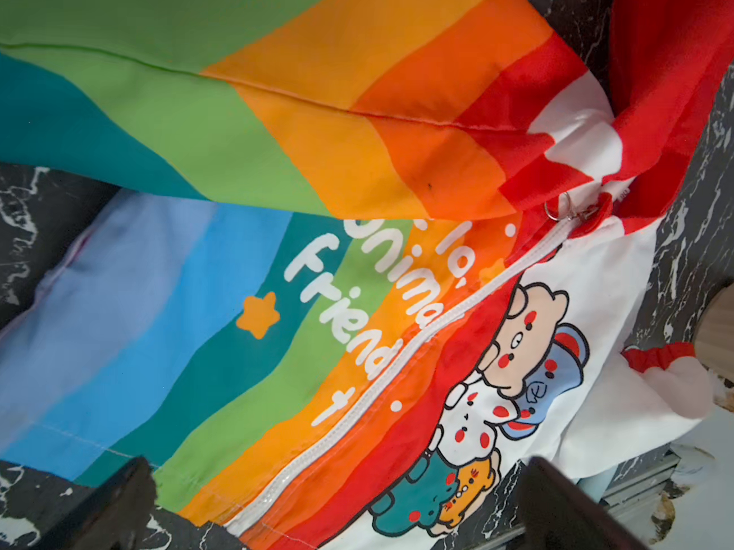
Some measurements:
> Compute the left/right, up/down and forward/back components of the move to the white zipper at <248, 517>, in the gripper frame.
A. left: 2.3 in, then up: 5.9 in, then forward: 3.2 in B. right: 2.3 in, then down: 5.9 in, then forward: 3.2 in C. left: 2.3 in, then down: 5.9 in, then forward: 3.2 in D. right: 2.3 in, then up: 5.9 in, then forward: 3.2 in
C
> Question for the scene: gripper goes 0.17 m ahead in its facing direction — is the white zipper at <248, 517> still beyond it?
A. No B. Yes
A
